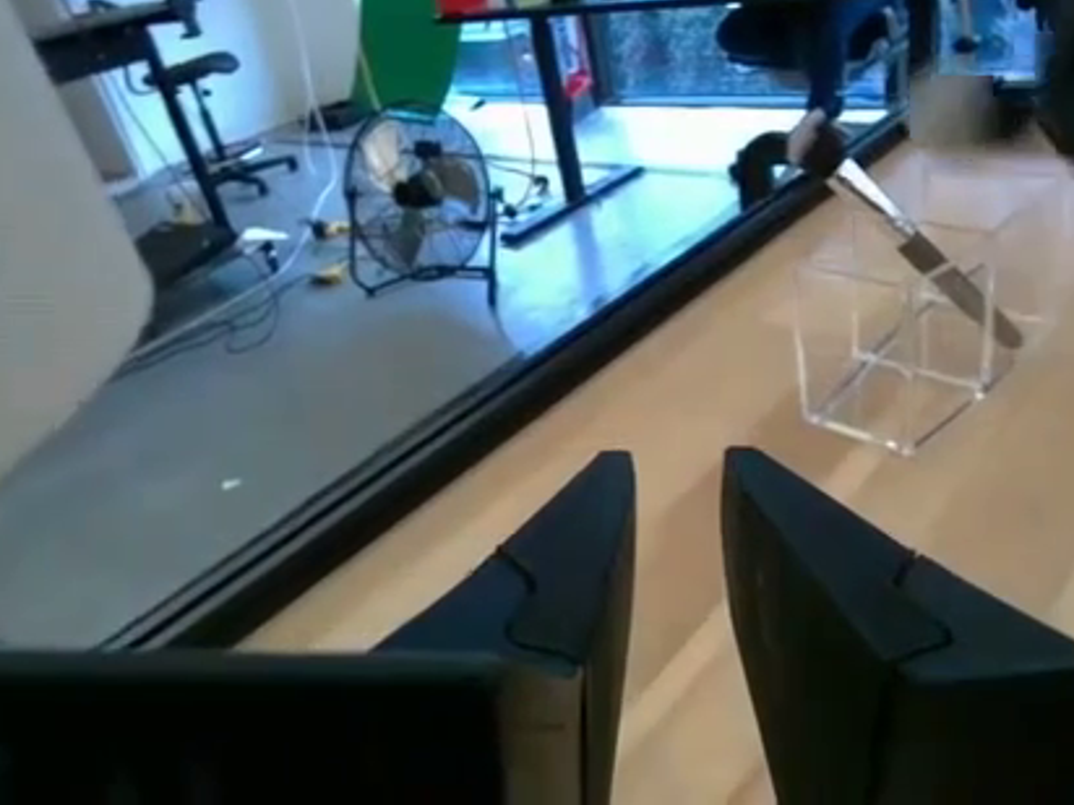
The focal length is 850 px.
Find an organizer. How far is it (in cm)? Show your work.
Location: (900, 360)
Edges: (795, 302), (1056, 307)
Apparent size = sqrt((1056 - 795)**2 + (307 - 302)**2) = 261 px
Physical size ~ 13.0 cm
Depth = focal length * physical size / apparent size = 850 * 13.0 / 261 = 42.3 cm
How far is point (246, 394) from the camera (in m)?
2.316
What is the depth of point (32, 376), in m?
0.120
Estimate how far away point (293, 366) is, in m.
2.406
